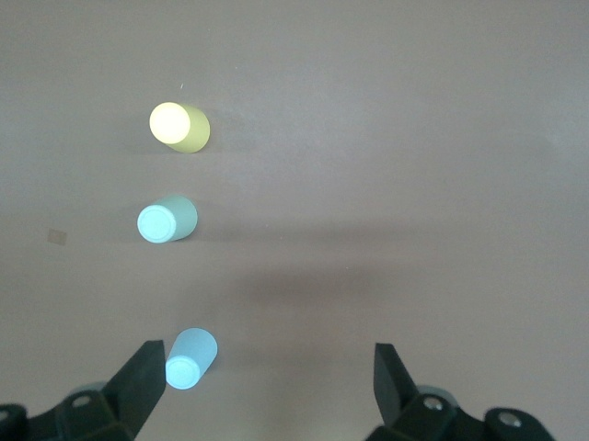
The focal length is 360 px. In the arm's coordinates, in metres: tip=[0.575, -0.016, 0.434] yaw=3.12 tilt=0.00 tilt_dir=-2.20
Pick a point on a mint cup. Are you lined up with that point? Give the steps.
Mint cup: pixel (170, 218)
Going straight down, the gripper lands at: (287, 228)
Offset right in the picture ~ -0.164 m
Offset up in the picture ~ 0.026 m
Picture right, in the arm's axes = (cos(yaw), sin(yaw)) = (cos(3.12), sin(3.12)) = (-1.000, 0.022)
Picture up, in the arm's axes = (-sin(yaw), cos(yaw)) = (-0.022, -1.000)
Move = offset right * picture right + offset up * picture up = -0.164 * (-1.000, 0.022) + 0.026 * (-0.022, -1.000) = (0.163, -0.030) m
New position = tip + move = (0.575, -0.016) + (0.163, -0.030) = (0.738, -0.046) m
Length of the move = sqrt(0.163**2 + (-0.030)**2) = 0.166 m
Lined up (within 0.02 m)? 0.166 >= 0.02, so no
